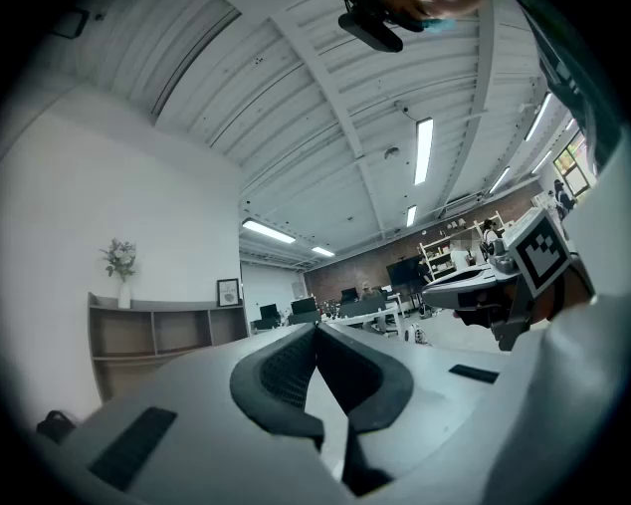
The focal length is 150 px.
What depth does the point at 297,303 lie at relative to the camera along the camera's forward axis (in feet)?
10.83

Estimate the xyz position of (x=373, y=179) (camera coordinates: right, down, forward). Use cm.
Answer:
(106.2, -132.2, 247.1)

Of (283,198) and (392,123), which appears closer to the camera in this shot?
(392,123)

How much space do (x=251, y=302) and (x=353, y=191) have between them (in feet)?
13.26

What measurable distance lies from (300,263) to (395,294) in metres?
3.43

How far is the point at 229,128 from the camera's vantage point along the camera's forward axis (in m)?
1.15

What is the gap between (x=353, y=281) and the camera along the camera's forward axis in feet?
16.90

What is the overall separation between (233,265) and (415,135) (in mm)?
2823

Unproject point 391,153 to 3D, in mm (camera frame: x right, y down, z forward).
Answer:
(922, -1188, 1503)

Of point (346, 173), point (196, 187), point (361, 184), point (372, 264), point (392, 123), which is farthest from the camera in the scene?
point (372, 264)

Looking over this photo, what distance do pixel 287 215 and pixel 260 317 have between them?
3.24 meters

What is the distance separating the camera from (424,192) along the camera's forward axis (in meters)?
3.13

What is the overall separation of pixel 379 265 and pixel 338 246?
156.1cm

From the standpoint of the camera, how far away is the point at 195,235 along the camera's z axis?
0.93 meters

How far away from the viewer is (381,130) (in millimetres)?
1524

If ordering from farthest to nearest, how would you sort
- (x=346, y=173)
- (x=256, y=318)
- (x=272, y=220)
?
1. (x=256, y=318)
2. (x=272, y=220)
3. (x=346, y=173)

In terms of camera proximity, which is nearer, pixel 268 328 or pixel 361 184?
pixel 361 184

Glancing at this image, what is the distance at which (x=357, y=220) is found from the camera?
3902 millimetres

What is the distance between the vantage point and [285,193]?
236.7cm

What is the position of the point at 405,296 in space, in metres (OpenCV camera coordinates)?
(3.019, 1.480, 4.511)

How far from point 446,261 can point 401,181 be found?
3.18 m

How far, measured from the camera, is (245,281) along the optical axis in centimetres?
426.4

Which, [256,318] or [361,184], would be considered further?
[256,318]
